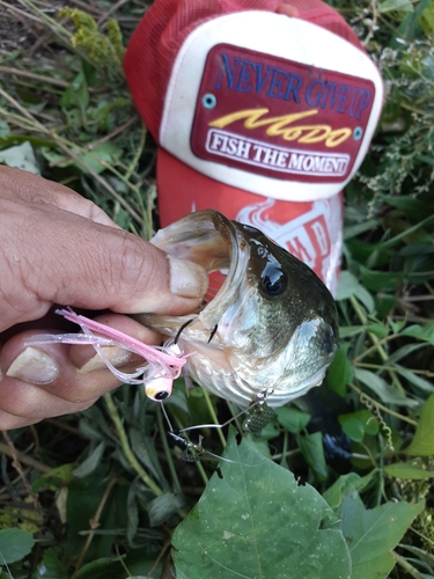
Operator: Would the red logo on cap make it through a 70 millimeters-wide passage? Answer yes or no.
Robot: no
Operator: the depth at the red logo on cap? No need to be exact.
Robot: 446 millimeters
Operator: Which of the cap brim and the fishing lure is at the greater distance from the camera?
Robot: the cap brim
